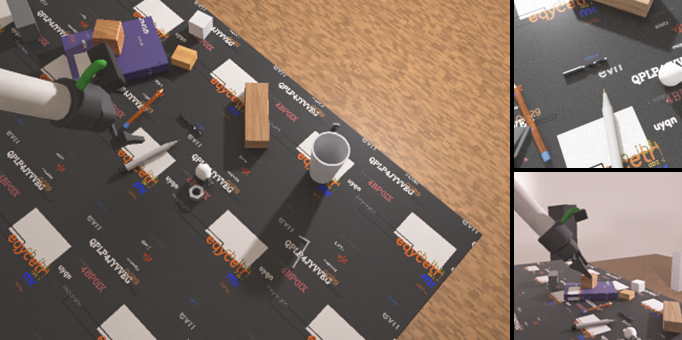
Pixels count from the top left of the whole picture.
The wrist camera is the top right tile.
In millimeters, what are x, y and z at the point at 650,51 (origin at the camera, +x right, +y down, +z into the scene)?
(74, -46, 318)

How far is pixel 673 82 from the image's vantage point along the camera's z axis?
277mm

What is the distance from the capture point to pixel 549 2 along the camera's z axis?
14.10 inches

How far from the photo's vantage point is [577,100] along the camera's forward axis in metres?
0.301

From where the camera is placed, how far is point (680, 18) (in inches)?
13.08

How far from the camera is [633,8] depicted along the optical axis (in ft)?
1.079

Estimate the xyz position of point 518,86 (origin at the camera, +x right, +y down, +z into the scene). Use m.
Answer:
(-0.110, 0.003, 0.314)

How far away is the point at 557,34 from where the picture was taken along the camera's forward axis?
0.338 meters

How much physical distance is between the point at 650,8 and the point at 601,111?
6.85 inches

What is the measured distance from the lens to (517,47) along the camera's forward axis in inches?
13.19

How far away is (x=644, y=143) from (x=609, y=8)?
20.5 cm

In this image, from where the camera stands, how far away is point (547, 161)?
276mm
